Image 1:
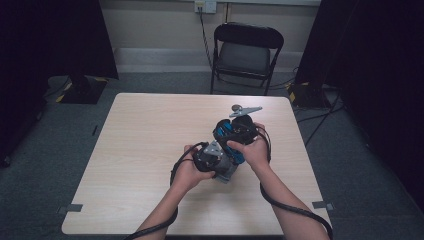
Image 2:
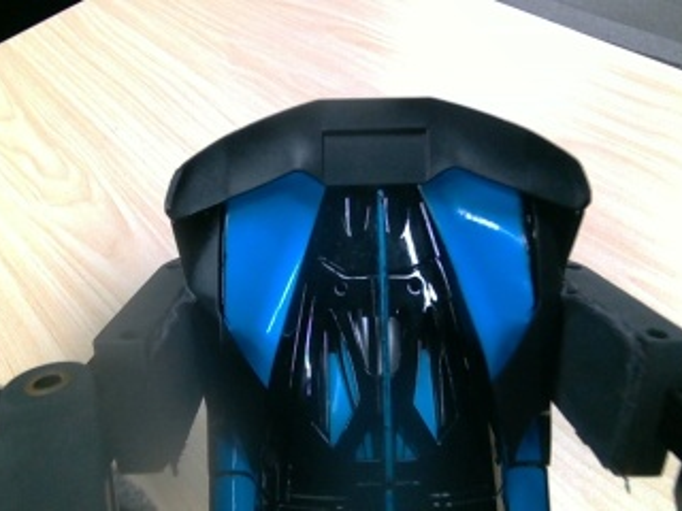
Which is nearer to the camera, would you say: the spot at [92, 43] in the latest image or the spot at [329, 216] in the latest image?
the spot at [329, 216] in the latest image
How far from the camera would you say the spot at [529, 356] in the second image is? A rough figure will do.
7 centimetres
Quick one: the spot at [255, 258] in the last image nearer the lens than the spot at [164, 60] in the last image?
yes
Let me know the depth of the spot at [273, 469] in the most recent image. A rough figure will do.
8 centimetres
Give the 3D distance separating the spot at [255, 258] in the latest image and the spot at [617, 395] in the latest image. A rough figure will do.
6 centimetres
